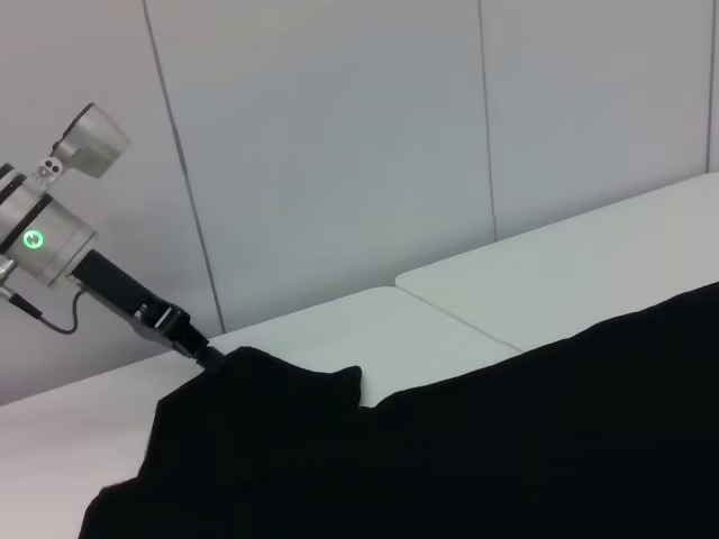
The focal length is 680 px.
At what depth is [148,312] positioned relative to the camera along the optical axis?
56.4 cm

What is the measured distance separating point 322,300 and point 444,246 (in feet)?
0.612

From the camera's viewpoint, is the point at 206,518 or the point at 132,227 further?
the point at 132,227

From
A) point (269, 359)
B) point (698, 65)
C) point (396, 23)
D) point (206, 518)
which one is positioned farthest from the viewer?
point (698, 65)

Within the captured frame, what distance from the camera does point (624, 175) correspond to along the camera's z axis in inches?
40.54

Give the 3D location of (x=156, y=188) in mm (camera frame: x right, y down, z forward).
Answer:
(-229, -91, 747)

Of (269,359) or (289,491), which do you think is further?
(269,359)

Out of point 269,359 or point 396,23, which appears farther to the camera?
point 396,23

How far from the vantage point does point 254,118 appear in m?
0.768

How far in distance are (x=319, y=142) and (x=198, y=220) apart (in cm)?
16.9

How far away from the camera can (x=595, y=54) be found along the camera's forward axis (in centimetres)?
93.8

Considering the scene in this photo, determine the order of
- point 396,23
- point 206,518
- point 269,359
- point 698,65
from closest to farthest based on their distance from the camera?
1. point 206,518
2. point 269,359
3. point 396,23
4. point 698,65

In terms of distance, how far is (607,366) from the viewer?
0.583 m

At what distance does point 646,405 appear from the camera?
0.523 m

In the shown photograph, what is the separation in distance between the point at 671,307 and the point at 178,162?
1.748ft

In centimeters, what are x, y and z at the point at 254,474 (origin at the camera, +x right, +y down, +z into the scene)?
(-8.3, 15.1, 50.9)

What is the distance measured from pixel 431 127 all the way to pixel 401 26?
12.8 centimetres

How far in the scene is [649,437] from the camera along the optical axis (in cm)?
48.6

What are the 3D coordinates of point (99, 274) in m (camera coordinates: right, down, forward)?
(-0.212, 0.002, 0.544)

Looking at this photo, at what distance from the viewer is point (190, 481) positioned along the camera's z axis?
512 millimetres

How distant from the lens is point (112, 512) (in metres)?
0.490

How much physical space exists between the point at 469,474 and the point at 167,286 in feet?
1.467

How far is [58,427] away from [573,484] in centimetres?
45.7
